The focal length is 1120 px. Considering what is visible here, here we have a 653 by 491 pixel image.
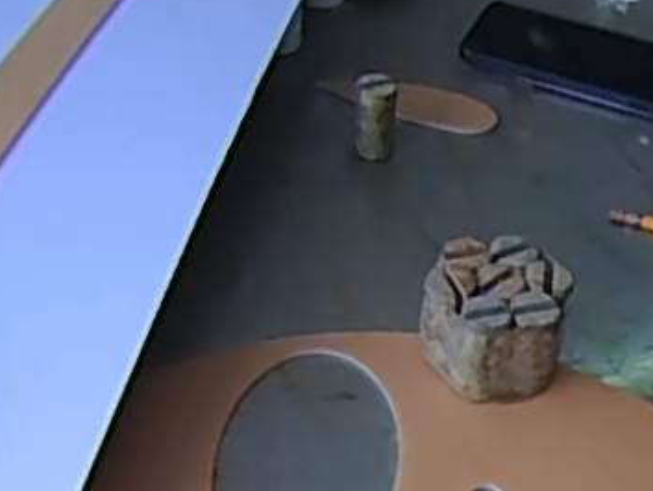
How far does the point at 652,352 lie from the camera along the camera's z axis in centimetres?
59.7

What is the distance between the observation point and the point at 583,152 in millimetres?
716

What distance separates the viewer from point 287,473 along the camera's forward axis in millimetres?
533

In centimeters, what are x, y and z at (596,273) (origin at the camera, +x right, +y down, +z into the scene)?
(15.7, 1.6, 64.3)

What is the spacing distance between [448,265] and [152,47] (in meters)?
0.276

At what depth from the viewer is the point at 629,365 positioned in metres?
0.589

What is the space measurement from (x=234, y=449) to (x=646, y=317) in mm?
245

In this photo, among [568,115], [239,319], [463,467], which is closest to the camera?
[463,467]

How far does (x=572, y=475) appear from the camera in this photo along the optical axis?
1.744 feet

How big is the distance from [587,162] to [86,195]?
311mm

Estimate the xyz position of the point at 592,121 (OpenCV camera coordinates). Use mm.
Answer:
(180, -84, 746)

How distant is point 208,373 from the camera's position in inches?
22.77

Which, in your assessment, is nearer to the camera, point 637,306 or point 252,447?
point 252,447

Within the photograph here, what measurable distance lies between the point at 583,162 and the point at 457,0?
0.199 m

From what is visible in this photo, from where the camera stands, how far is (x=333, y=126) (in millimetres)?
742

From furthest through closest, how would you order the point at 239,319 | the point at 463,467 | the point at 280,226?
the point at 280,226 → the point at 239,319 → the point at 463,467

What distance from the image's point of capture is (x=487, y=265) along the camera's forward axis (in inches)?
22.26

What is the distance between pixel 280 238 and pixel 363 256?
0.051m

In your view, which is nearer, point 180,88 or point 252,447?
point 252,447

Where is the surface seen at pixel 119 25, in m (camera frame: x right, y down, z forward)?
(-0.133, -0.141, 0.726)

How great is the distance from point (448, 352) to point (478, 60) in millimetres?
289

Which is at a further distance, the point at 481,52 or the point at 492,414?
the point at 481,52

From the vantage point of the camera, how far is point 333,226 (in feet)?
2.226
